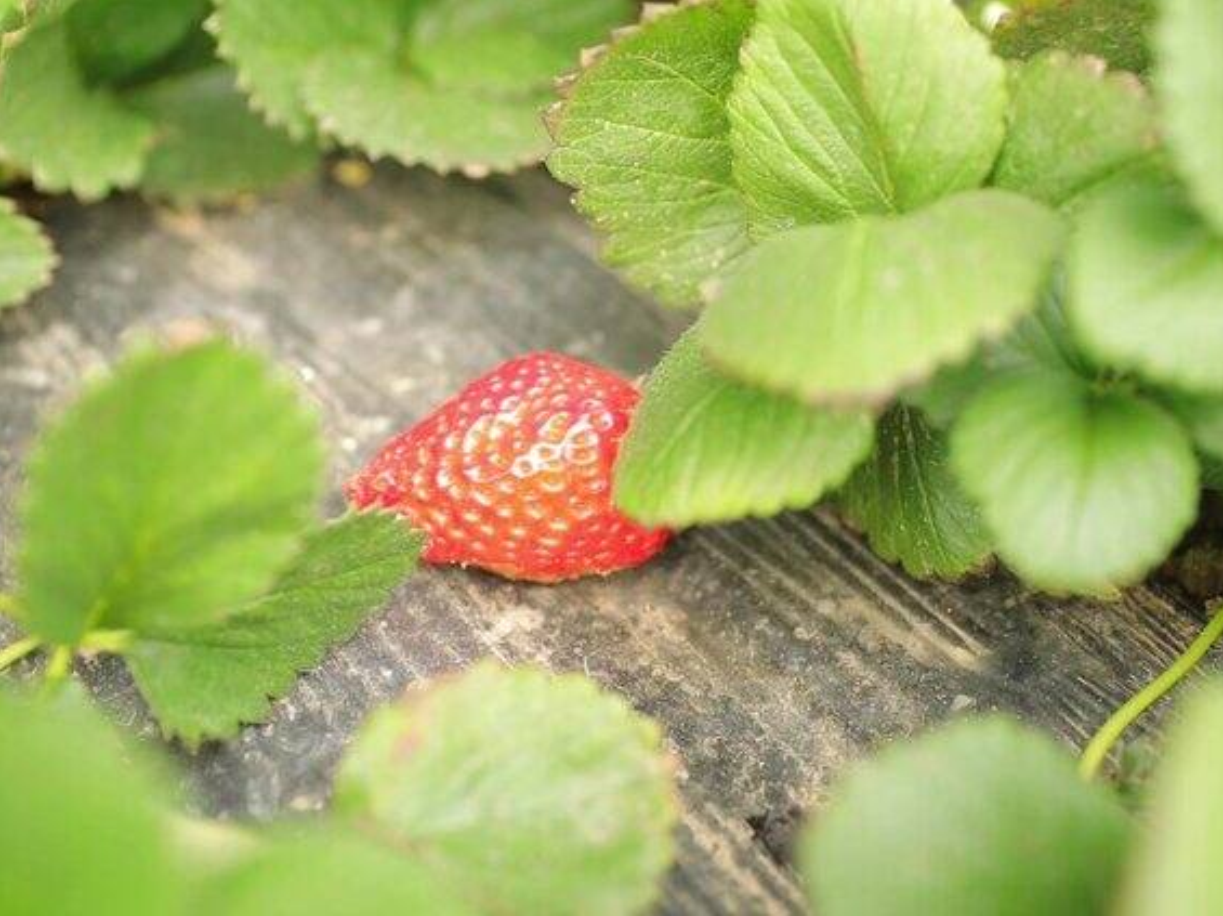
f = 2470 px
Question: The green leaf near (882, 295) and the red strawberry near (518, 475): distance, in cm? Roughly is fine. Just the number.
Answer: 8

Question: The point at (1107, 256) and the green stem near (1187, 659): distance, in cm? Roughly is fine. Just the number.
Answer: 8

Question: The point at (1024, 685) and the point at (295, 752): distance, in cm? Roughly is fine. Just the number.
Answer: 11

